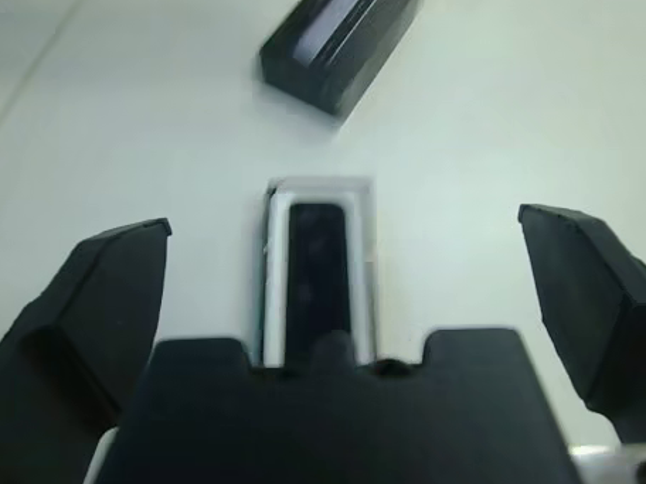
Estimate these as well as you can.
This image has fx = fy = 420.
[INFO] farther-by the point at 645,13 vs the point at 387,203 (millimetres): 65
[INFO] the point at 347,85 range from camera (millimetres): 222
[INFO] depth reading for the point at 108,43 (millimetres): 255
